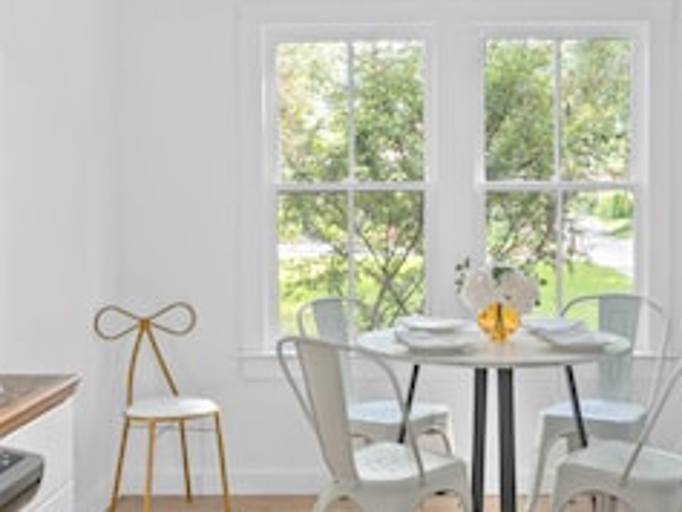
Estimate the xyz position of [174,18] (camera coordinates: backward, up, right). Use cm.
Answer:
(-470, 105, -73)

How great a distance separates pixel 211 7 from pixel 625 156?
6.46 feet

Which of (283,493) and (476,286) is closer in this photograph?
(476,286)

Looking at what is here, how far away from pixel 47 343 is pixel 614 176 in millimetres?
2512

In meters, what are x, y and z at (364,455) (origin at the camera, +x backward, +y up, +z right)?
(-3.43, -0.64, 0.08)

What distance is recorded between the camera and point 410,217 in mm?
4757

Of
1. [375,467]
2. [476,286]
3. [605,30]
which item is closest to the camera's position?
[375,467]

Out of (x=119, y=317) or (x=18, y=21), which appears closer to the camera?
(x=18, y=21)

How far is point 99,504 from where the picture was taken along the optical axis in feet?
14.6

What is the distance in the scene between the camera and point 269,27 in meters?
4.71

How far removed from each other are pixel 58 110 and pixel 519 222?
6.63 ft

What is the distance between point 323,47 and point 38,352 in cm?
186

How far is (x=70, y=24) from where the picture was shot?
412 centimetres

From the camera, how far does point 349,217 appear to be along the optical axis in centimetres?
479

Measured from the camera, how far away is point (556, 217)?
15.4 ft

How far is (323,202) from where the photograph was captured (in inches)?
189

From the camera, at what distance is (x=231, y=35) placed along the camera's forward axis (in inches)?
185

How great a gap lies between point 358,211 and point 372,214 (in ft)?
0.22

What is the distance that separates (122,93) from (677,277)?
2.60 metres

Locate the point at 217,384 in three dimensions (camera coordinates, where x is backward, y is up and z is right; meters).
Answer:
(-4.82, -0.57, -0.54)

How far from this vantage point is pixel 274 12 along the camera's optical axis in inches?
184

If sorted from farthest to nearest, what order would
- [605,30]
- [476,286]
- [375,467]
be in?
[605,30] → [476,286] → [375,467]

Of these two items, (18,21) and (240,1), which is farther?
(240,1)
